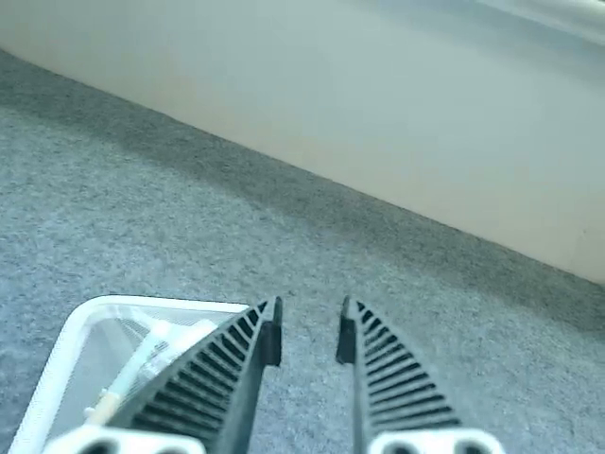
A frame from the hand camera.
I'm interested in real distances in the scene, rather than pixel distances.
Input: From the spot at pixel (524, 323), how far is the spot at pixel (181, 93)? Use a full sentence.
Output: The vector from the spot at pixel (524, 323) to the spot at pixel (181, 93) has a length of 476 mm.
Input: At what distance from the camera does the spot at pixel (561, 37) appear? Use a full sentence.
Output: The camera is separated from the spot at pixel (561, 37) by 402 mm.
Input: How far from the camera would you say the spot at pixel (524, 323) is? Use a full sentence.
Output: Looking through the camera, the spot at pixel (524, 323) is about 425 mm away.
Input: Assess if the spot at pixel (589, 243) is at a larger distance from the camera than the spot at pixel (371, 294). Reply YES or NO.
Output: YES
